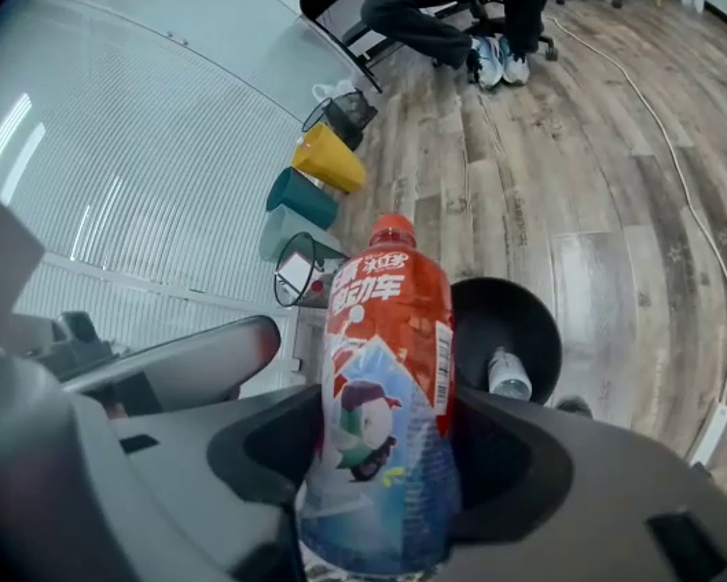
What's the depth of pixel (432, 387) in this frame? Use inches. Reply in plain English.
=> The estimated depth of pixel (432, 387) from the camera is 2.7 in.
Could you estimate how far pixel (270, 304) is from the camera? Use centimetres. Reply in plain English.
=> Pixel (270, 304) is at a depth of 91.3 cm.
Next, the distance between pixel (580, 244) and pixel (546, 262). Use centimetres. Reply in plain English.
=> Measured point to point, pixel (580, 244) and pixel (546, 262) are 9.7 cm apart.
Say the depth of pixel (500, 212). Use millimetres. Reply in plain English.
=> In camera coordinates, pixel (500, 212) has a depth of 458 mm.
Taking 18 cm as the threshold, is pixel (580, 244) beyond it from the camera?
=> yes
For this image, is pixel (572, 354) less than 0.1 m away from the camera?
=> no
